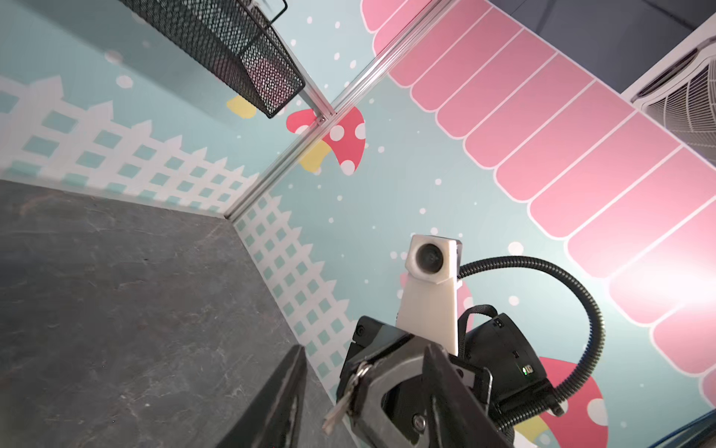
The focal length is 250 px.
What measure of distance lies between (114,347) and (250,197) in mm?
496

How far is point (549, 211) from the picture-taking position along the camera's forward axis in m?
0.57

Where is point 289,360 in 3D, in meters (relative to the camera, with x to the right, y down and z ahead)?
(-0.024, 0.044, 0.081)

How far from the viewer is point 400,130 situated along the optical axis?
699 millimetres

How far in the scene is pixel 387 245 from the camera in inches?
26.14

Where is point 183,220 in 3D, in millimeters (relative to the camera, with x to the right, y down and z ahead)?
(-430, 10, 599)

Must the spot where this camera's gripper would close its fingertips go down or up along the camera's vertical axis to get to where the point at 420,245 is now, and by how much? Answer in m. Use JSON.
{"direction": "up", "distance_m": 0.030}

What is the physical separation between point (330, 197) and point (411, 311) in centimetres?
56.5

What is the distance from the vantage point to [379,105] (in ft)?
2.39

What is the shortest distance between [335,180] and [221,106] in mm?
323

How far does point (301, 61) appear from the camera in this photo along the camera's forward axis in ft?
1.92

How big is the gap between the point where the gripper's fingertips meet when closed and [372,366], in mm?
35

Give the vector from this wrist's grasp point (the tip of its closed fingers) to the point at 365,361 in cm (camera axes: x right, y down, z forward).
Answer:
(0.2, 1.6, 2.9)

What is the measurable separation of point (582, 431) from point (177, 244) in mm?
916

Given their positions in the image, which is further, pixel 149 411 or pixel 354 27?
pixel 354 27

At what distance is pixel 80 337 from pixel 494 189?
30.16 inches

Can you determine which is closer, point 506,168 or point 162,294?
point 162,294

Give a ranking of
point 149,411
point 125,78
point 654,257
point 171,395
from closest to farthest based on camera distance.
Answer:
point 149,411 → point 171,395 → point 125,78 → point 654,257

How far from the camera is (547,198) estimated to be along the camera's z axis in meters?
0.57

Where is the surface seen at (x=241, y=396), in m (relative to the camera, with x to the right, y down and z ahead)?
(-0.210, 0.292, 0.433)

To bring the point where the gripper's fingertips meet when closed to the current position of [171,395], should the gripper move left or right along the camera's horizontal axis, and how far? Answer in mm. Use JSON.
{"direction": "left", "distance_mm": 271}

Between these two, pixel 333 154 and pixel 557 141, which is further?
pixel 333 154

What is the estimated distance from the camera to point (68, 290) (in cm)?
33.8

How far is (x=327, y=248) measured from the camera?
2.340 ft

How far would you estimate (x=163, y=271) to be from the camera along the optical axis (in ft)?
1.54

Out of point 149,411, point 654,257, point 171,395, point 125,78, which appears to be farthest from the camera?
point 654,257

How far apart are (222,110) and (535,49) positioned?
764 millimetres
